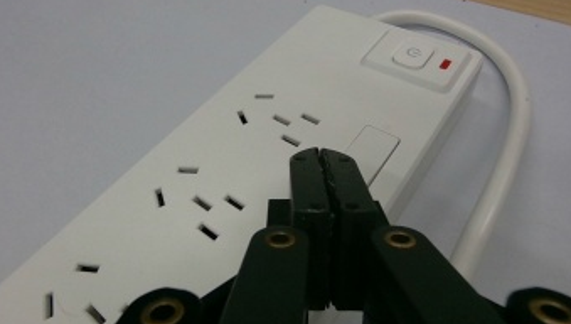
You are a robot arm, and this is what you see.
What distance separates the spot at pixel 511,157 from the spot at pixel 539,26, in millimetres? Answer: about 119 millimetres
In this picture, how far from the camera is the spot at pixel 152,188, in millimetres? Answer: about 129 millimetres
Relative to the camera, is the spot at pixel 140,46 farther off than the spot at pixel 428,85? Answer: yes
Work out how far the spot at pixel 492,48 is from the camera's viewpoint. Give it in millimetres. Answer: about 180 millimetres
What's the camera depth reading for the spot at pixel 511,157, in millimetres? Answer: about 125 millimetres
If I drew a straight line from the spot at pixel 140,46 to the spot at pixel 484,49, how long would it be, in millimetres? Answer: about 197 millimetres
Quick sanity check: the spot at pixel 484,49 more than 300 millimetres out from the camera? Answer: no
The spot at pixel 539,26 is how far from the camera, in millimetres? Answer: about 197 millimetres
